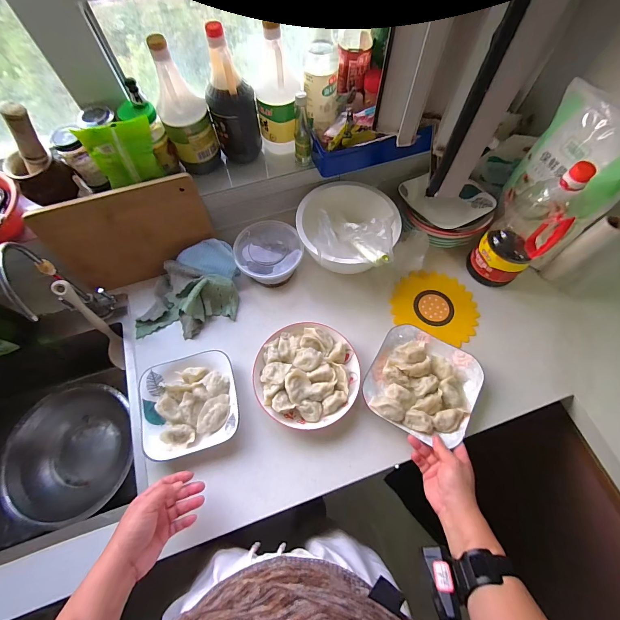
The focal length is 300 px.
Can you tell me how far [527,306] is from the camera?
2.224ft

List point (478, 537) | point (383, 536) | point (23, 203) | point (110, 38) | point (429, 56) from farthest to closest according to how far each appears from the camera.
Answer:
1. point (383, 536)
2. point (23, 203)
3. point (110, 38)
4. point (478, 537)
5. point (429, 56)

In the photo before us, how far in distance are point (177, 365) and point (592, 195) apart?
821 millimetres

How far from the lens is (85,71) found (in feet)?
1.625

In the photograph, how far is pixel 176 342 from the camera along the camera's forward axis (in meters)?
0.636

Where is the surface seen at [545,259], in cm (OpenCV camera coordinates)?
(50.9, -10.9, 65.7)

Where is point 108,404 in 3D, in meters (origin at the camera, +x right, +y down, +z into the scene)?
(-0.508, 0.238, 0.765)

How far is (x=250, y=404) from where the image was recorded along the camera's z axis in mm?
572

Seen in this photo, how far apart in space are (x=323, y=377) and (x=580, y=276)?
1.927ft

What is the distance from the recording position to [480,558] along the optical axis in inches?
14.80

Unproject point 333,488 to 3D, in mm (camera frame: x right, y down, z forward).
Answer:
(41, 310, 528)

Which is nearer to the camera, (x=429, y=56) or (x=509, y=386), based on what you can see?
(x=429, y=56)

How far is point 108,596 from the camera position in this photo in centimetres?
34.3

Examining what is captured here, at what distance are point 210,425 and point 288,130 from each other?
0.582m

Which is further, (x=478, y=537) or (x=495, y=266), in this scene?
(x=495, y=266)

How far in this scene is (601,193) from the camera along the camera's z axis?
0.523 meters

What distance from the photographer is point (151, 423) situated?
1.783 ft

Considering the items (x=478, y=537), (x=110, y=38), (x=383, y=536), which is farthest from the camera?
(x=383, y=536)

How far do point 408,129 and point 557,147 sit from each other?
1.820ft

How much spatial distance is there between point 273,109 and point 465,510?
73.4 centimetres

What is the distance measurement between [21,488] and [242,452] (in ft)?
1.778

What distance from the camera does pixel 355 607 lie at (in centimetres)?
28.2
